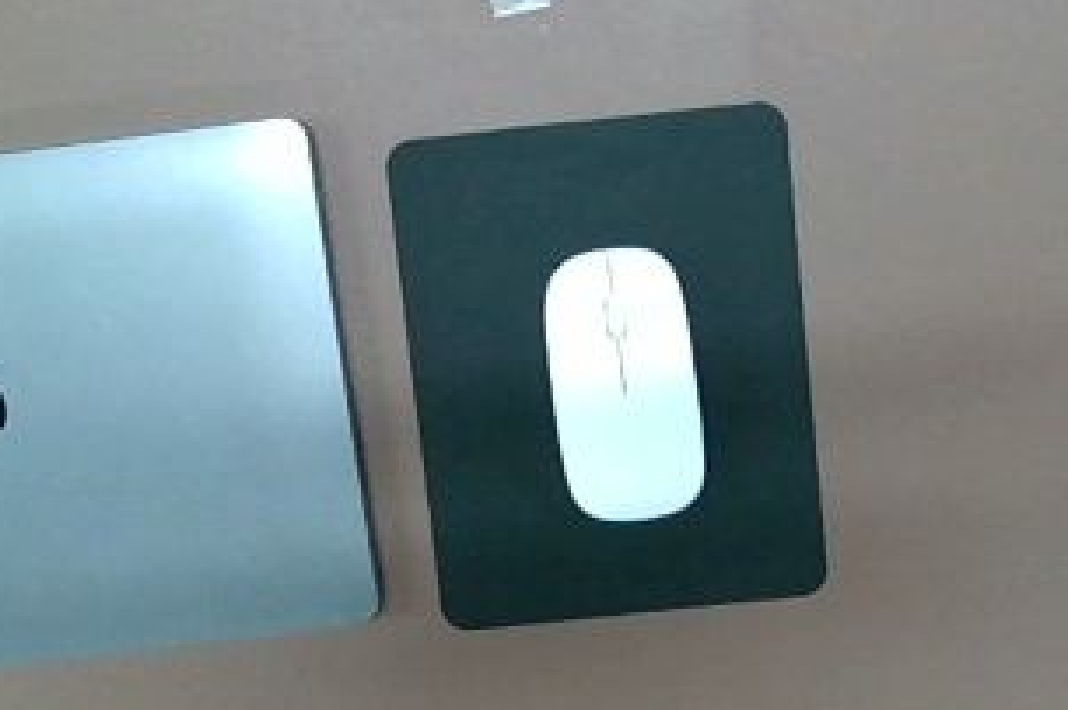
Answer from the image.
### In the real world, how wide is the mouse at (x=618, y=334)?
(A) 2.9 cm
(B) 6.0 cm
(B)

### Quick one: depth of the mouse at (x=618, y=334)?
(A) 30.6 cm
(B) 55.7 cm
(B)

### What's the span of the mouse at (x=618, y=334) along its longest direction?
(A) 5.2 cm
(B) 11.3 cm
(B)

### Looking at this photo, what's the depth of the silver laptop at (x=5, y=407)?
(A) 55.2 cm
(B) 163.1 cm
(C) 94.9 cm
(A)

